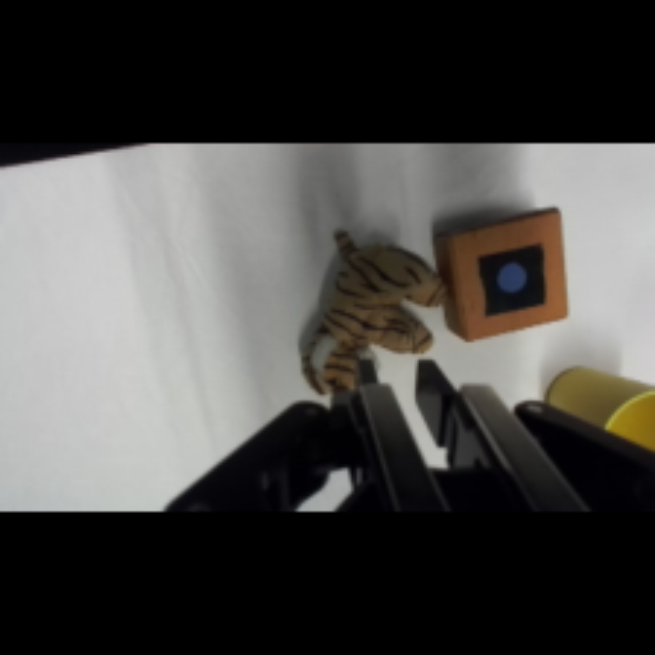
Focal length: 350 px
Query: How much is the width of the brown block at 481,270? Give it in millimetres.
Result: Side to side, the width of the brown block at 481,270 is about 90 millimetres.
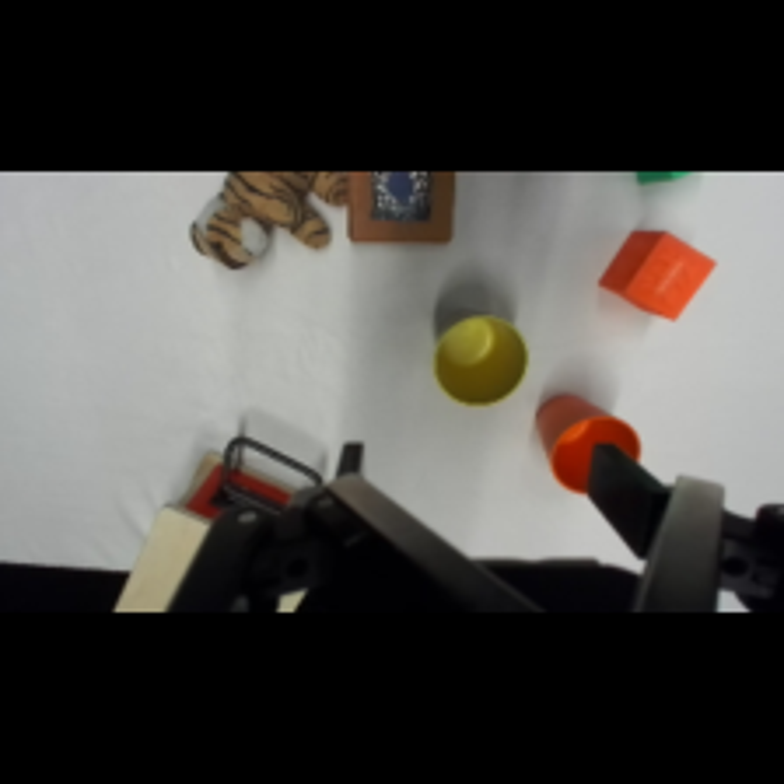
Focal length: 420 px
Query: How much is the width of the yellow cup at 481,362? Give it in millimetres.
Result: Side to side, the width of the yellow cup at 481,362 is about 82 millimetres.
